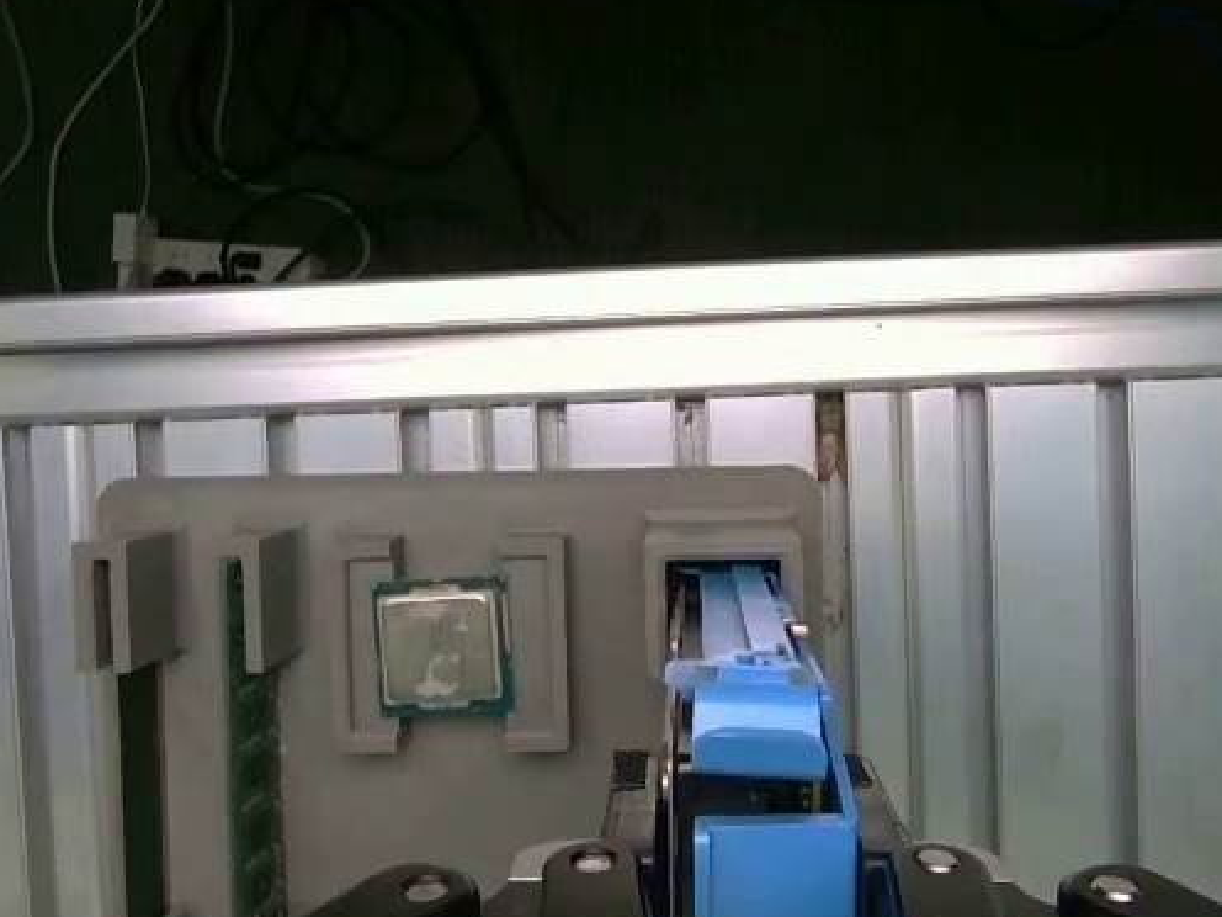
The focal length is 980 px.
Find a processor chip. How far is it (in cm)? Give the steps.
Pixel: (442, 629)
Edges: (438, 580), (446, 710)
Span in the image = sqrt((446 - 438)**2 + (710 - 580)**2) = 130 px
Actual span ~ 3.5 cm
Depth = focal length * actual span / span in the image = 980 * 3.5 / 130 = 26.4 cm
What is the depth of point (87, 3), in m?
1.113
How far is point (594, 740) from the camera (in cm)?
27.1
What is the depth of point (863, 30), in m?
1.077
